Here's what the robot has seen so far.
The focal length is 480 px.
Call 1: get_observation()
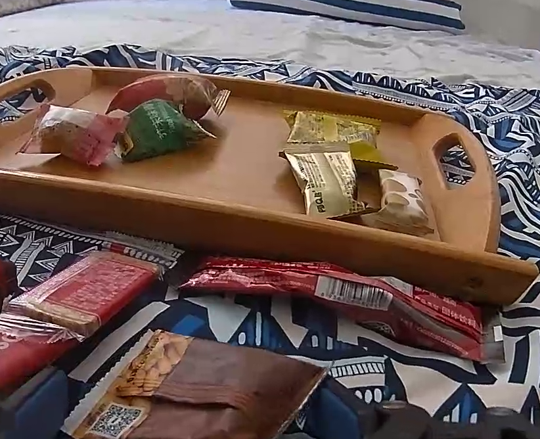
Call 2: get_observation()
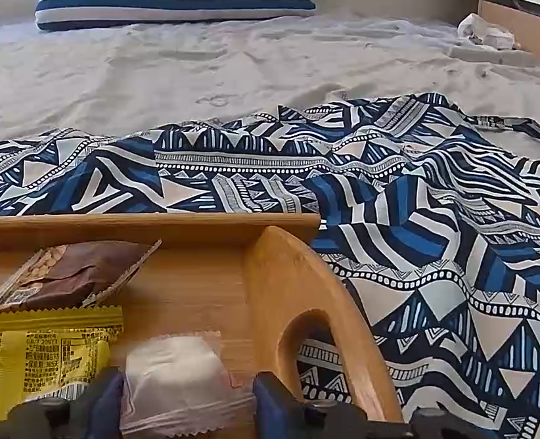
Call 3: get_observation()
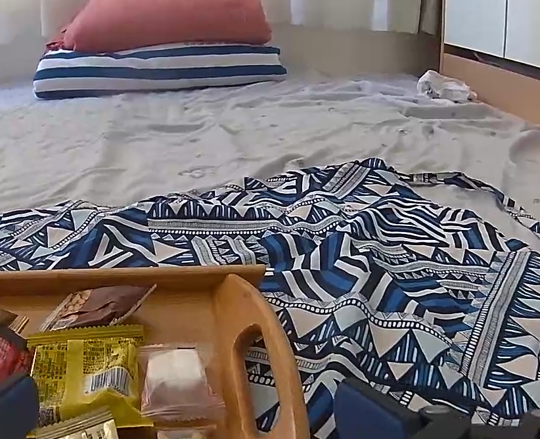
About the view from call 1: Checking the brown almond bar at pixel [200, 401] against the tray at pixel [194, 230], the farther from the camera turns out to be the tray.
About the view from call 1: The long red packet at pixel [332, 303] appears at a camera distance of 19 cm.
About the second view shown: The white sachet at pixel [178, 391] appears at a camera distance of 13 cm.
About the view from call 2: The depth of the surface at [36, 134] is 40 cm.
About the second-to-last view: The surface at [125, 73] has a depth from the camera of 59 cm.
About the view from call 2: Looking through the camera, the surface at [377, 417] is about 13 cm away.
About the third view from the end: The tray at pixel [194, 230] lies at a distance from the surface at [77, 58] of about 36 cm.
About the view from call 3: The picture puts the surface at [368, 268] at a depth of 39 cm.
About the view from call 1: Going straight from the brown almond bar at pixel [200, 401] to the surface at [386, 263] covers 12 cm.
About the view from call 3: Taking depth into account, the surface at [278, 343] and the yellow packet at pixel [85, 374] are 11 cm apart.
